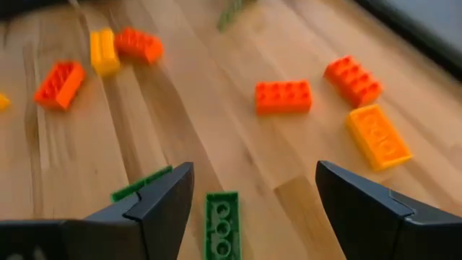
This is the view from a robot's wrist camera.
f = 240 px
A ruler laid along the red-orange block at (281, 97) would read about 6.3 cm.
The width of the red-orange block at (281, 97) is 3.6 cm.
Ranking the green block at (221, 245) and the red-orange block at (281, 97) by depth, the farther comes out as the red-orange block.
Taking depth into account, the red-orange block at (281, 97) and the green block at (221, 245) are 16.8 cm apart.
